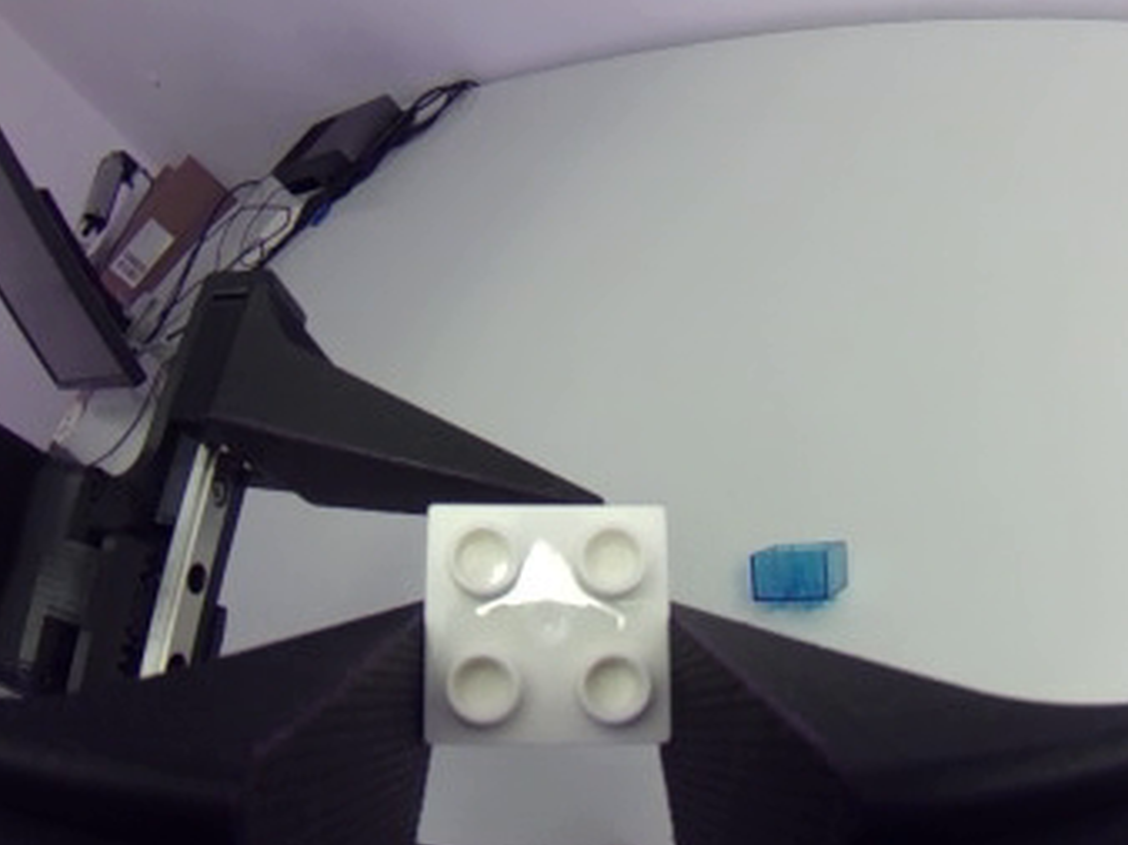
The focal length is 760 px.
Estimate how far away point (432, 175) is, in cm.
81.2
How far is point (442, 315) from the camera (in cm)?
60.4
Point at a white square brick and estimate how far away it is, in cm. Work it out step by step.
Location: (545, 576)
Edge pixels: (547, 509), (547, 743)
Apparent size = 743 - 509 = 234 px
True size: about 3.1 cm
Depth = focal length * true size / apparent size = 760 * 3.1 / 234 = 10.1 cm
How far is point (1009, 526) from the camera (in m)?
0.26
